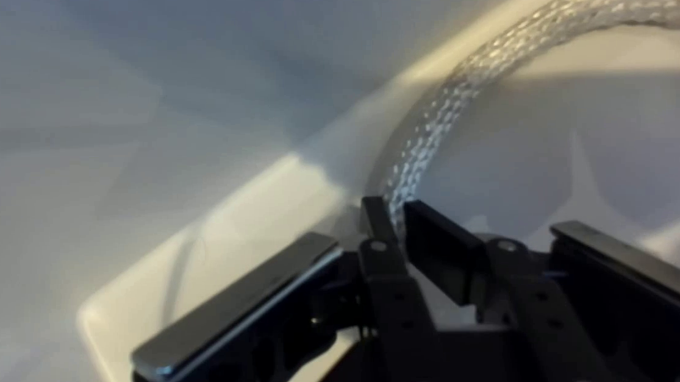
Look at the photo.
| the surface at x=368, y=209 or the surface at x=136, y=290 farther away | the surface at x=136, y=290 |
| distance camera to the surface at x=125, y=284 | 20.4 centimeters |
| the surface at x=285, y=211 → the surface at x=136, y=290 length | 8.1 centimeters |
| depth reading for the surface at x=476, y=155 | 17.8 centimeters |
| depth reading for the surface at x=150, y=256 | 20.0 centimeters |
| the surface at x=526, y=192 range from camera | 17.8 centimeters |
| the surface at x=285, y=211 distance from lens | 19.0 centimeters |
